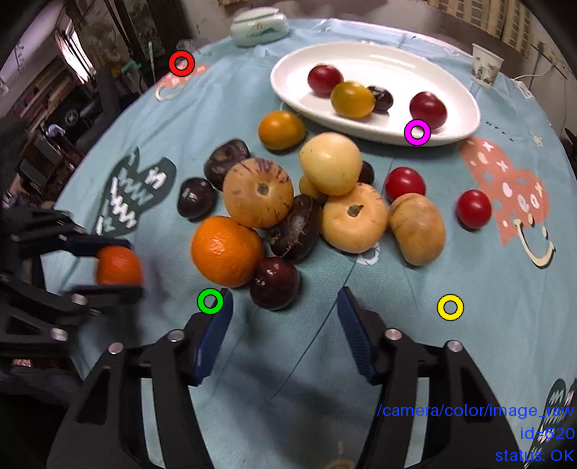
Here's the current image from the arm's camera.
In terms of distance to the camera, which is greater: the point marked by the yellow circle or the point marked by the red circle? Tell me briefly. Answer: The point marked by the red circle is more distant.
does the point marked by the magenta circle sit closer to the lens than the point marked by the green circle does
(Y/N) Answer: N
